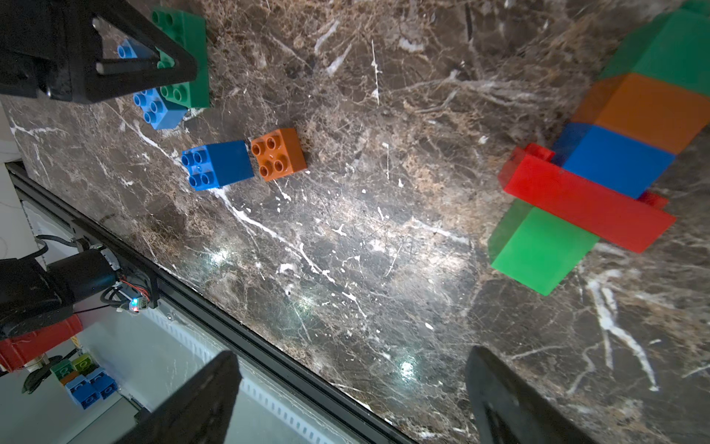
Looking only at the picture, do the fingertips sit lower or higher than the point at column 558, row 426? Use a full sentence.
In the picture, the fingertips appear higher than the point at column 558, row 426.

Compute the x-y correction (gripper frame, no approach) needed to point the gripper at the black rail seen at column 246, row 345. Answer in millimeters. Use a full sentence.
The in-plane displacement from the gripper axis to the black rail seen at column 246, row 345 amounts to 151 mm to the left and 206 mm down.

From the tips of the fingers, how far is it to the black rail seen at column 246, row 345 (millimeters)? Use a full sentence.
From the end effector fingertips to the black rail seen at column 246, row 345 it is 306 mm.

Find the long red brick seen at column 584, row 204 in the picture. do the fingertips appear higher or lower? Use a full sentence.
In the picture, the fingertips appear lower than the long red brick seen at column 584, row 204.

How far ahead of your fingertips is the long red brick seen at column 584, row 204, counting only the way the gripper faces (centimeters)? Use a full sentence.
The gripper's remaining advance to be level with the long red brick seen at column 584, row 204 is 4.6 cm.

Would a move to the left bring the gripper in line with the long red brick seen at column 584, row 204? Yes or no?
No.

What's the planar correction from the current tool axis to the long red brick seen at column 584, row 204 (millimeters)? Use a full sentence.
The in-plane displacement from the gripper axis to the long red brick seen at column 584, row 204 amounts to 107 mm to the right and 42 mm up.

